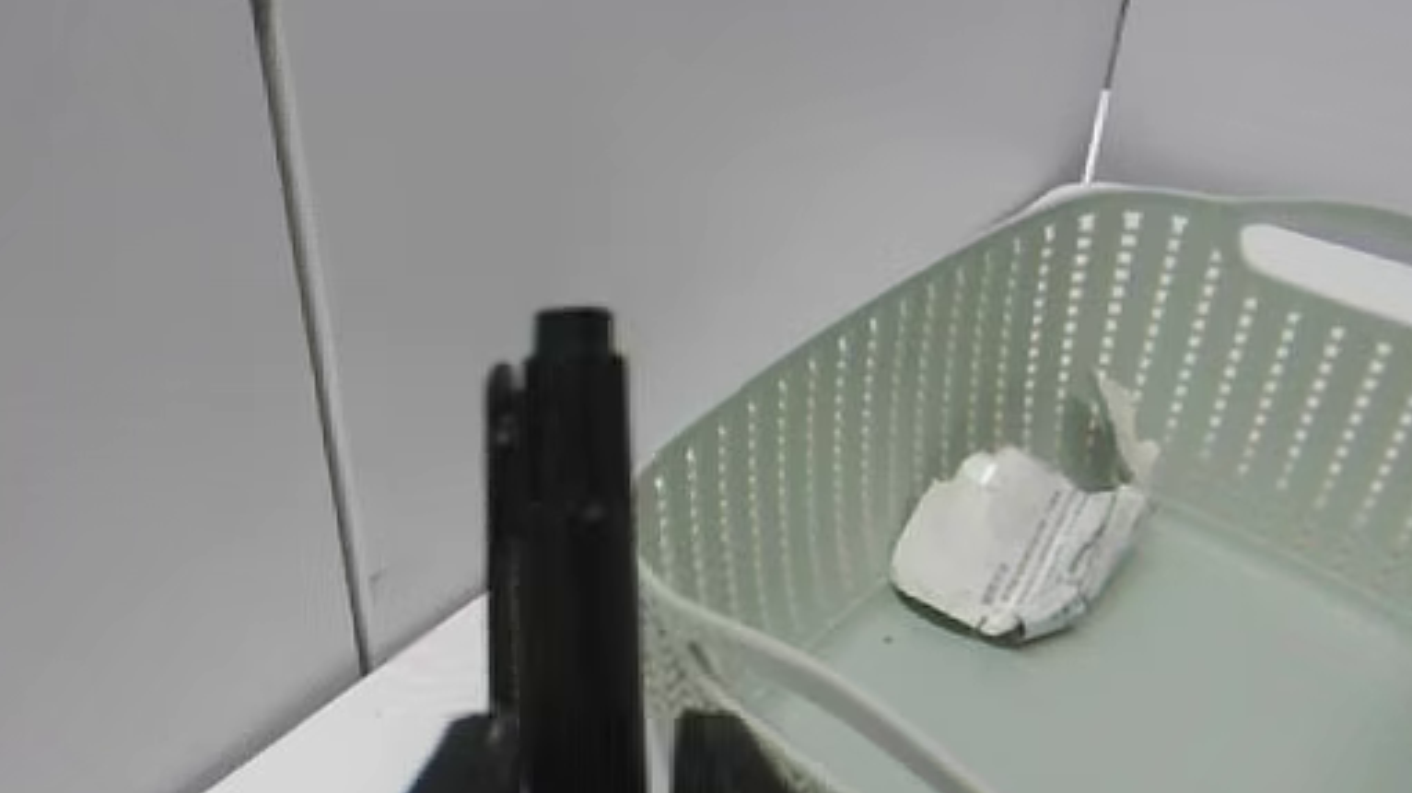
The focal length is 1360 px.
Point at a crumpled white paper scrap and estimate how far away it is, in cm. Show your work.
Position in the image: (1021, 548)
Endpoints: (985, 455), (1097, 595)
Span in the image = sqrt((1097 - 985)^2 + (595 - 455)^2) = 179 px
Actual span ≈ 4.6 cm
Depth = focal length * actual span / span in the image = 1360 * 4.6 / 179 = 34.9 cm
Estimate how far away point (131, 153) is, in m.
0.242
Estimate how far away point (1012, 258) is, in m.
0.363
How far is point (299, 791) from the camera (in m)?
0.323
